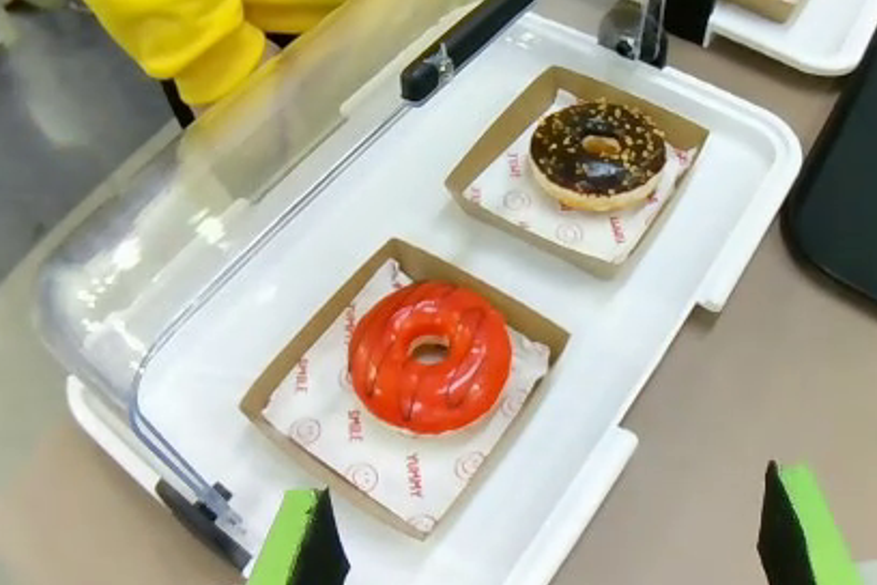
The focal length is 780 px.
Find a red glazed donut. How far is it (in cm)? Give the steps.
Position in the image: (426, 398)
Edges: (376, 415), (487, 304)
Size in pixels = √((487 - 376)² + (415 - 304)²) = 157 px
Real size ≈ 8.8 cm
Depth = focal length · real size / size in pixels = 780 · 8.8 / 157 = 43.7 cm
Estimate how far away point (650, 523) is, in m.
0.40
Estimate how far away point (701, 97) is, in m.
0.56
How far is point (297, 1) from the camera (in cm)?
66.9
